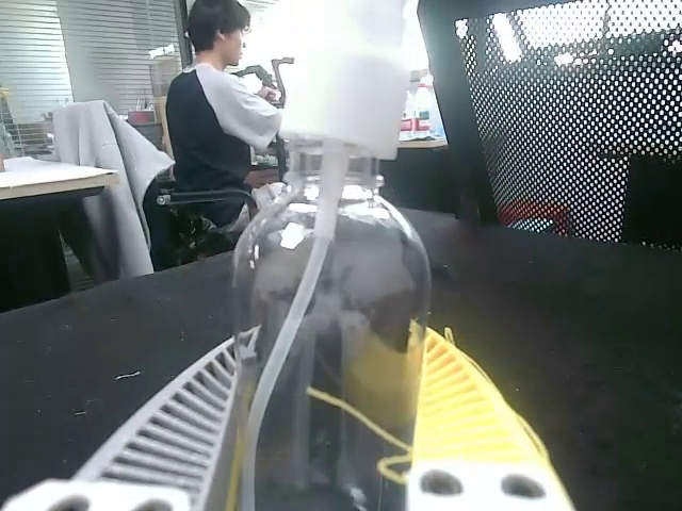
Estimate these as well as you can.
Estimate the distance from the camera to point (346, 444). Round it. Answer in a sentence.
It's roughly 4 inches from the lens.
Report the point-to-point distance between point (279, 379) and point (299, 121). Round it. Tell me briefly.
2 inches or so.
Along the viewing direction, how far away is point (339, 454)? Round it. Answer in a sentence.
It's roughly 4 inches from the lens.
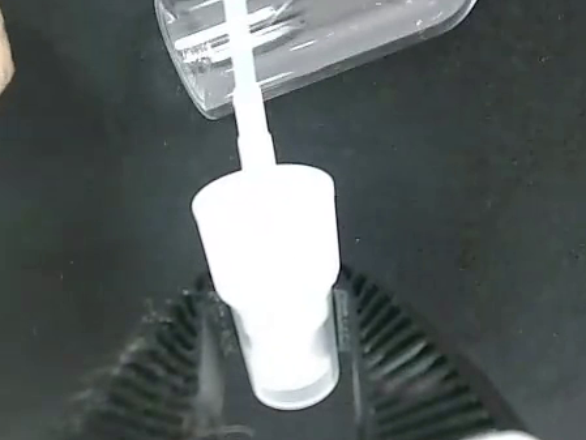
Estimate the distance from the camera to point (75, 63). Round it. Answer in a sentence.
It's roughly 8 inches from the lens.
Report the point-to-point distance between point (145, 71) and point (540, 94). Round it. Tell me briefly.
6 inches or so.
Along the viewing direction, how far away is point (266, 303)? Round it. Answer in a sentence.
It's roughly 5 inches from the lens.
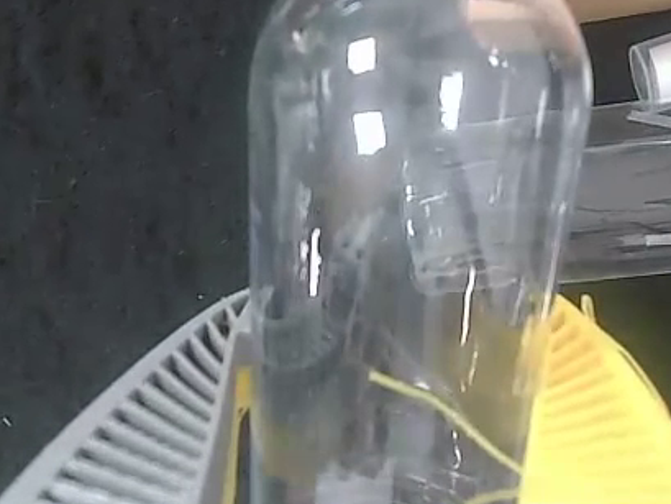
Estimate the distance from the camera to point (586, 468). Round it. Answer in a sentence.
It's roughly 4 inches from the lens.
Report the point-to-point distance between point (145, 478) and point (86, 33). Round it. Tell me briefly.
7 inches or so.
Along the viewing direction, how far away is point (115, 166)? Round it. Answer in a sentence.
It's roughly 9 inches from the lens.
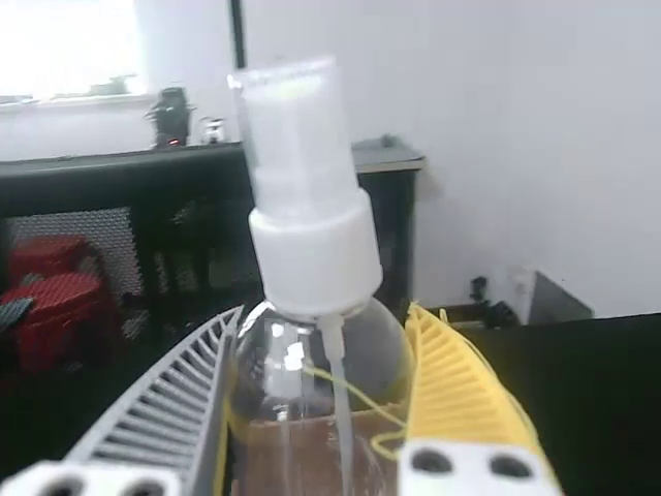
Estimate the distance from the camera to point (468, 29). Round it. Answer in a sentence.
It's roughly 64 inches from the lens.
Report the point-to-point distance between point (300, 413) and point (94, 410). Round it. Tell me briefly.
15 inches or so.
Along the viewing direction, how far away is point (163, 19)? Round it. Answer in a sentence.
It's roughly 67 inches from the lens.
